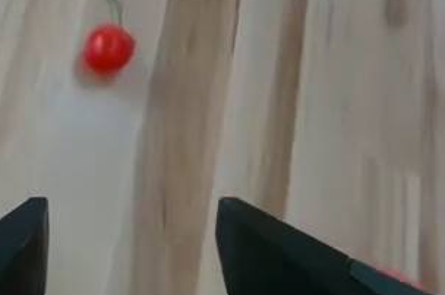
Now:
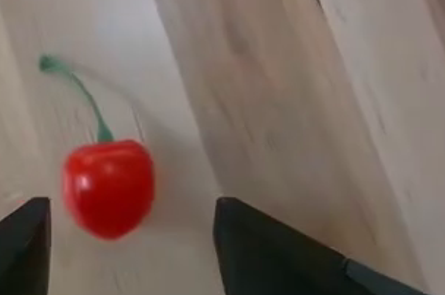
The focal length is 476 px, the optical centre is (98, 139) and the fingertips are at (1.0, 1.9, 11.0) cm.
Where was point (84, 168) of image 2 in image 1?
[102, 34]
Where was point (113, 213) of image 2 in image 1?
[103, 60]
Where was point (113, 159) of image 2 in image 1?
[118, 37]
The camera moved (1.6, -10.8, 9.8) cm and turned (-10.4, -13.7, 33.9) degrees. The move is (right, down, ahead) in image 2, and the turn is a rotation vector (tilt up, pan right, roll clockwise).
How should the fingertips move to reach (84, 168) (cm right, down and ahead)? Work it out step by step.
In image 1: (102, 34)
Lens distortion: small
Without the rotation = (102, 34) rotated by (10.4, 13.7, -33.9) degrees = (124, -76)
Disparity in y = -76 − 168 = -244 px
Pixels from centre = -76 − 139 = -215 px
Depth = (focal length × move down − pixels from centre × move ahead) ÷ disparity = (476 × (-10.8) − (-215) × 9.8) ÷ (-244) = (-5140.8 − (-2107)) ÷ (-244) = -3033.8 ÷ (-244) = 12.4 cm
Right of the camera = (x − centre x) × depth ÷ focal length = (84 − 98) × 12.4 ÷ 476 = -0.4 cm
Down from the camera = (y − centre y) × depth ÷ focal length = (168 − 139) × 12.4 ÷ 476 = 0.8 cm
Offset = (right, down, depth) − fingertips = (-0.4, 0.8, 12.4) − (1.0, 1.9, 11.0) = (-1.4, -1.1, 1.4) cm
Between the fingers? no
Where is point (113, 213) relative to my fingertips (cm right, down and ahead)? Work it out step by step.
In image 1: (103, 60)
Lens distortion: small
Without the rotation = (103, 60) rotated by (10.4, 13.7, -33.9) degrees = (141, -53)
Disparity in y = -53 − 213 = -266 px
Pixels from centre = -53 − 139 = -192 px
Depth = (focal length × move down − pixels from centre × move ahead) ÷ disparity = (476 × (-10.8) − (-192) × 9.8) ÷ (-266) = (-5140.8 − (-1881.6)) ÷ (-266) = -3259.2 ÷ (-266) = 12.3 cm
Right of the camera = (x − centre x) × depth ÷ focal length = (113 − 98) × 12.3 ÷ 476 = 0.4 cm
Down from the camera = (y − centre y) × depth ÷ focal length = (213 − 139) × 12.3 ÷ 476 = 1.9 cm
Offset = (right, down, depth) − fingertips = (0.4, 1.9, 12.3) − (1.0, 1.9, 11.0) = (-0.6, 0.0, 1.3) cm
Between the fingers? maybe
